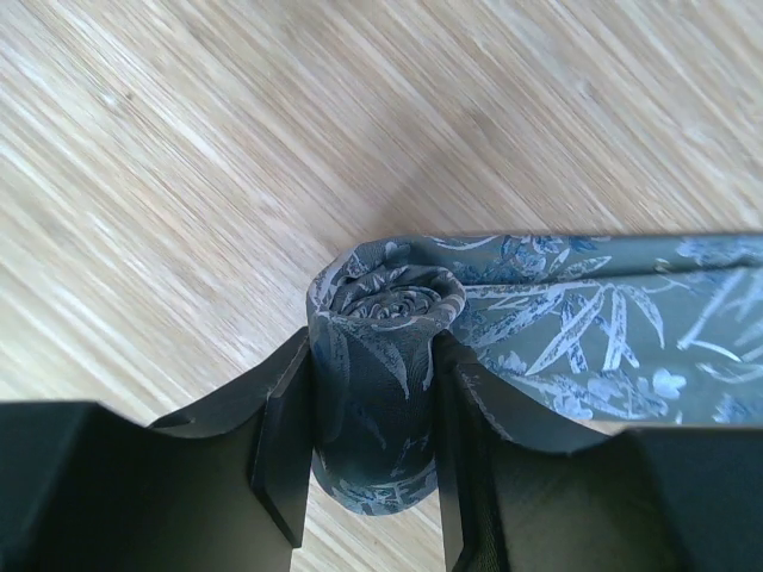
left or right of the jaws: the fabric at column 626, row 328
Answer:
Right.
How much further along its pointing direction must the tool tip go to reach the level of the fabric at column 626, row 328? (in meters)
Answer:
0.015 meters.
